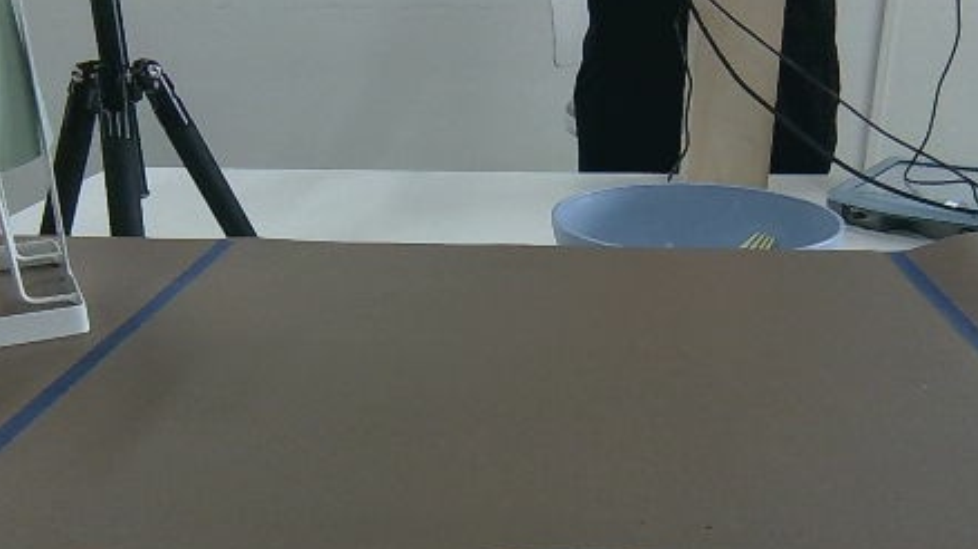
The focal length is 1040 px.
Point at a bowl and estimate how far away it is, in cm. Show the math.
Position in the image: (635, 215)
Endpoints: (552, 214), (838, 217)
Size in the image = sqrt((838 - 552)^2 + (217 - 214)^2) = 286 px
Real size ≈ 19.6 cm
Depth = focal length * real size / size in the image = 1040 * 19.6 / 286 = 71.3 cm
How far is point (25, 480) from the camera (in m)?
0.364
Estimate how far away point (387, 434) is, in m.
0.396
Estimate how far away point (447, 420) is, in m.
0.408
